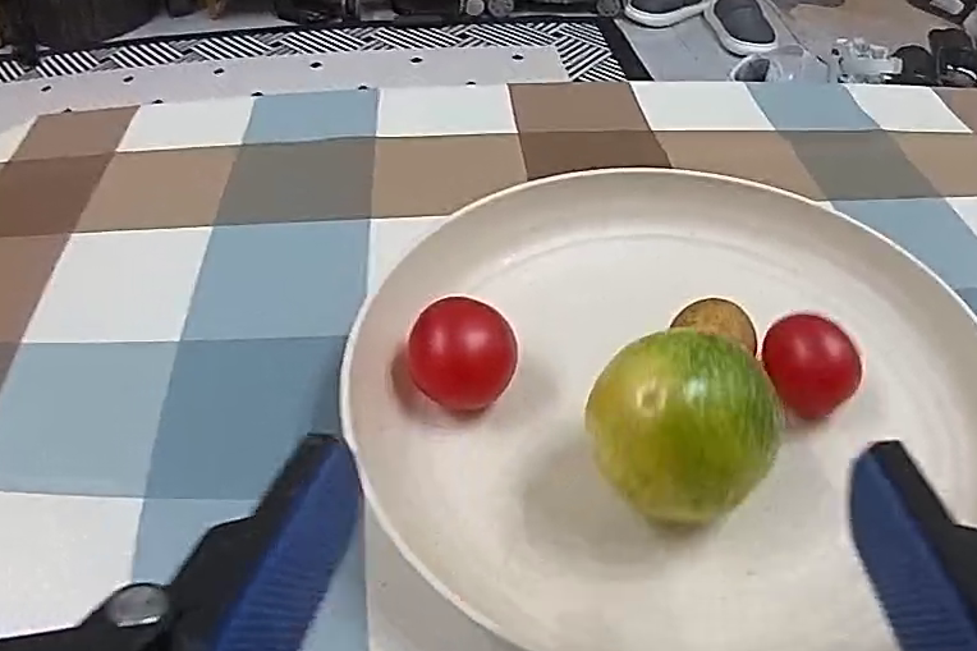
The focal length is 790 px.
(1) For the white plate and the green-yellow speckled fruit seen at x=684, y=413, which is farther from the camera?
Solution: the white plate
(2) Would the green-yellow speckled fruit seen at x=684, y=413 go between two walls 80 millimeters apart?
Solution: yes
(3) If you measured straight from the green-yellow speckled fruit seen at x=684, y=413 to the white plate seen at x=499, y=505 with a ruler, what would you get?
Solution: 70 millimeters
